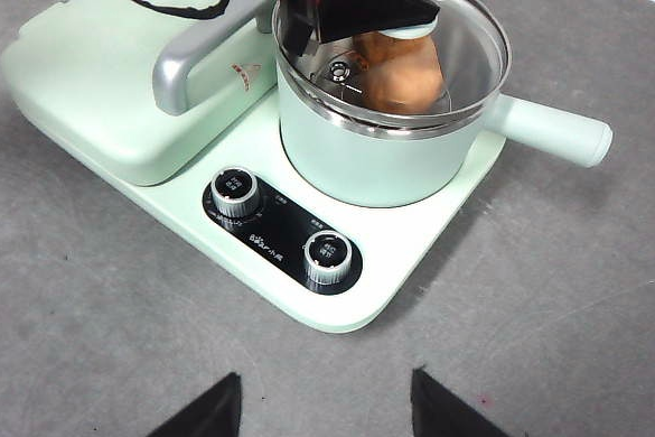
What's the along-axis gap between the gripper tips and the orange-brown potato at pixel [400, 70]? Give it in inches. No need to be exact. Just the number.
10
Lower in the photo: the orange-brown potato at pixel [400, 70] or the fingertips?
the fingertips
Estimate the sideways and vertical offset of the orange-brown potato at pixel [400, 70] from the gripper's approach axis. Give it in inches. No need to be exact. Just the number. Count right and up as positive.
(2, 3)
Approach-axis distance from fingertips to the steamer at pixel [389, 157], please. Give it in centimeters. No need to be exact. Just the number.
22
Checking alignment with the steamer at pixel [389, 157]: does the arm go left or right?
right
